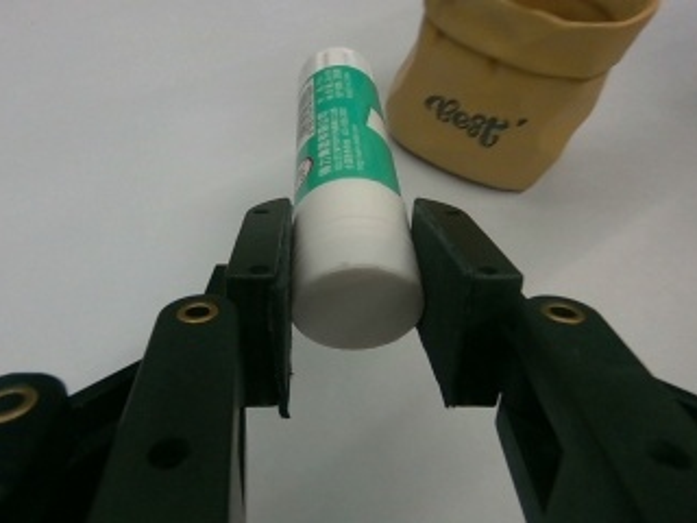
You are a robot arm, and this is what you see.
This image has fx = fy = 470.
Estimate the camera's range to point 573,458. I need it in inches. No need to be exact. Don't use digits.
Two inches.
Estimate the camera's range to point 388,282. I need it in inches. No need to be exact. Don't use digits.
Four inches.
Estimate the camera's range to point 458,436. I need it in inches. No need to be exact. Don't use digits.
Six inches.
Estimate the camera's range to point 685,38. I need it in inches. No need to be exact. Don't use digits.
Twelve inches.
Estimate the camera's range to point 693,380. I need it in inches. No need to be exact. Don't use digits.
Seven inches.
Estimate the camera's range to point 44,280. I need it in inches. No need to be exact. Don't use digits.
Seven inches.
